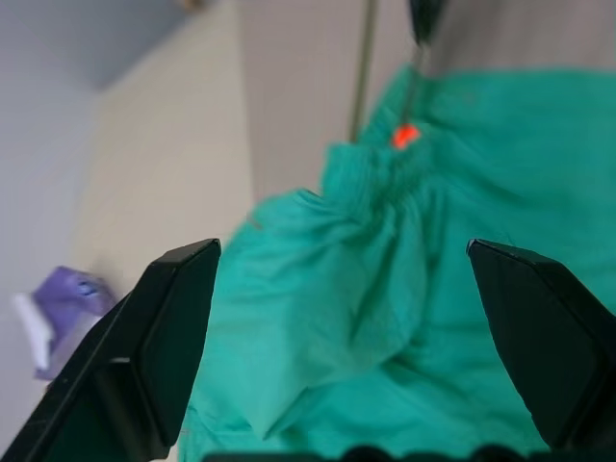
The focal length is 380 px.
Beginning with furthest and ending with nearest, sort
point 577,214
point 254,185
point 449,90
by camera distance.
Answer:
point 254,185, point 449,90, point 577,214

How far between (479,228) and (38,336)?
0.463 m

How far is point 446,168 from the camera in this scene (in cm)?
28.1

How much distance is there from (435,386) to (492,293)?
0.509ft

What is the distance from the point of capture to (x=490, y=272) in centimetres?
9.5

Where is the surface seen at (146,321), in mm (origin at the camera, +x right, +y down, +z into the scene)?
(-27, 16, 65)

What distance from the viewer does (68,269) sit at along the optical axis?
492mm

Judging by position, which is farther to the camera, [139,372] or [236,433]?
[236,433]

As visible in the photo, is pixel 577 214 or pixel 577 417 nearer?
pixel 577 417

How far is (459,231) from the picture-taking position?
0.864 ft

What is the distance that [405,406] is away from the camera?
9.03 inches

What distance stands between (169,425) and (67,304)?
456 millimetres

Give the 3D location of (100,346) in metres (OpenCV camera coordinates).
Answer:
(-0.034, 0.019, 0.062)

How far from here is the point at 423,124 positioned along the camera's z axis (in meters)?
0.296

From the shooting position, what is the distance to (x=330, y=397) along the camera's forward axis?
0.811 ft

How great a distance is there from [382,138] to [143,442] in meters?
0.282

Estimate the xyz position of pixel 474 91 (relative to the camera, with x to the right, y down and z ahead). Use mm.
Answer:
(130, -105, 285)

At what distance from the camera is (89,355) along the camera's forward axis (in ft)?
0.201

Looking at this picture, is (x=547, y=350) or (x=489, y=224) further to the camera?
(x=489, y=224)

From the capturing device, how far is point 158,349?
0.066 metres

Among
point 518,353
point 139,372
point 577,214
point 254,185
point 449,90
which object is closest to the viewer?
point 139,372

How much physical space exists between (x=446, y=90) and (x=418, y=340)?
7.64 inches
